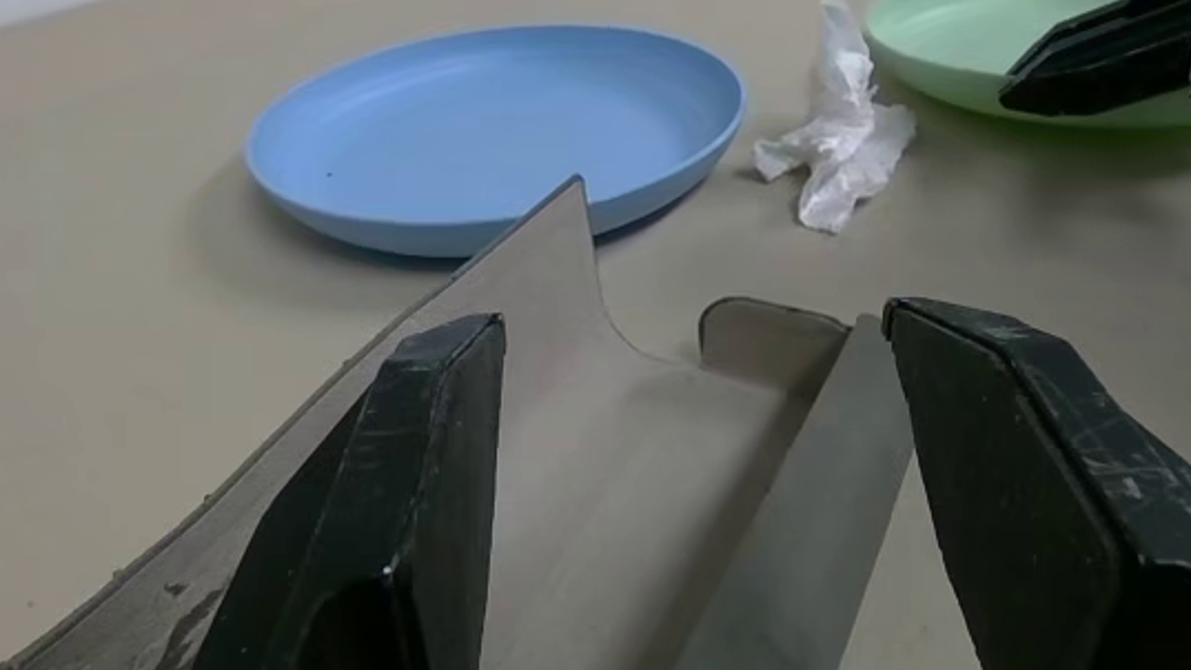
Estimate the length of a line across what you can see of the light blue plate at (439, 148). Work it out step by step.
Physical span ≈ 18.1 cm
Endpoints: (259, 180), (744, 95)
Span in pixels = √((744 − 259)² + (180 − 95)²) = 492 px
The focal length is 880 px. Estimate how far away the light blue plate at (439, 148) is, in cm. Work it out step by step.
Depth = focal length × physical span ÷ span in pixels = 880 × 18.1 ÷ 492 = 32.4 cm
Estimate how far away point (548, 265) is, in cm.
20.6
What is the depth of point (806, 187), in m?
0.304
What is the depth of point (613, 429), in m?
0.208
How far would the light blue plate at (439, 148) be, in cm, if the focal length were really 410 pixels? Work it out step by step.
Depth = focal length × physical span ÷ span in pixels = 410 × 18.1 ÷ 492 = 15.1 cm
